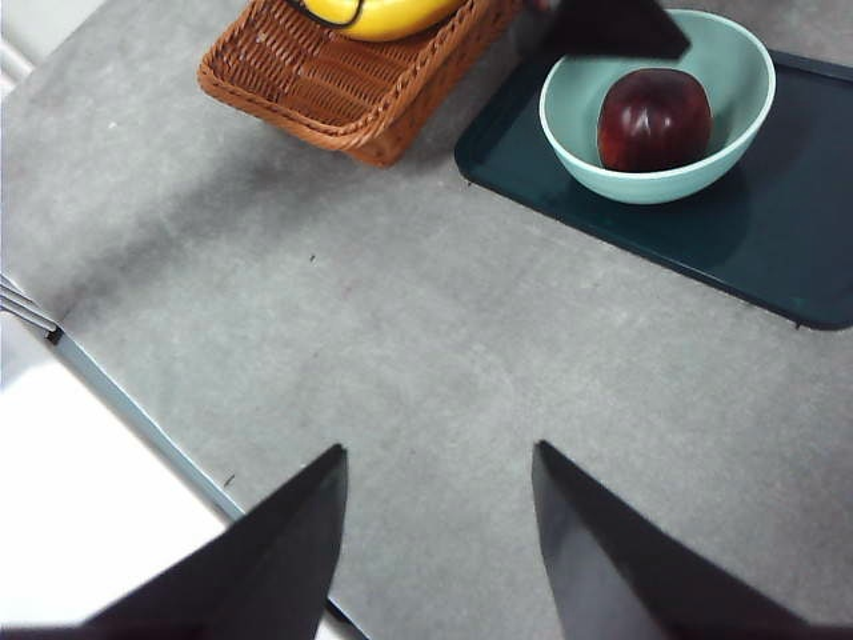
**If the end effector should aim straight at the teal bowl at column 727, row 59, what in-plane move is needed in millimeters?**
163 mm to the right and 85 mm up.

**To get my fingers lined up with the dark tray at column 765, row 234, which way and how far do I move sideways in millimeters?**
I'd say 179 mm to the right.

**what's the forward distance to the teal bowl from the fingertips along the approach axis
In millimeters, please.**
265 mm more.

